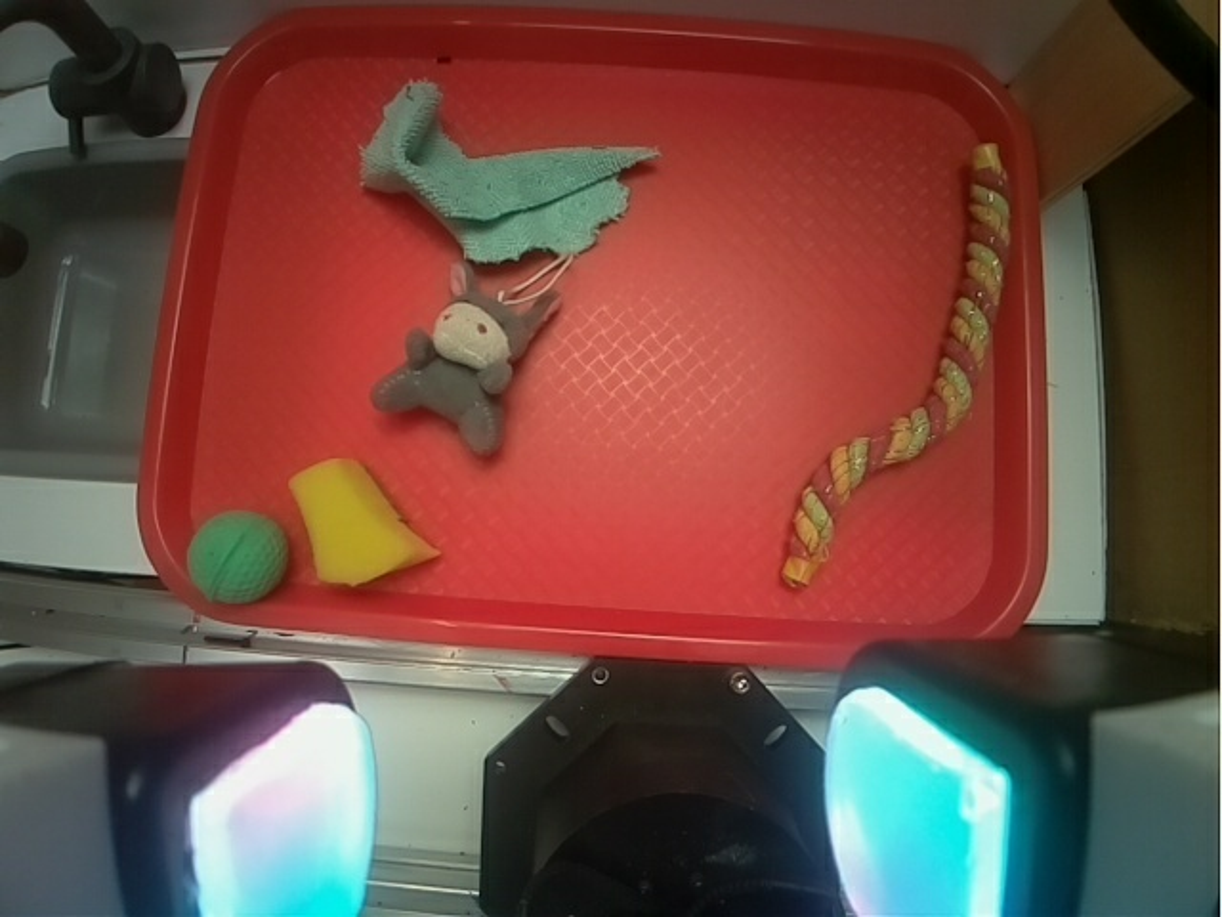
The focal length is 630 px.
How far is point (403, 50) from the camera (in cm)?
30.8
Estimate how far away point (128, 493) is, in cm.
29.5
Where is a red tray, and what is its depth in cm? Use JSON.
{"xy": [611, 602], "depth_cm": 28.5}
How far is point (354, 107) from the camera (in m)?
0.308
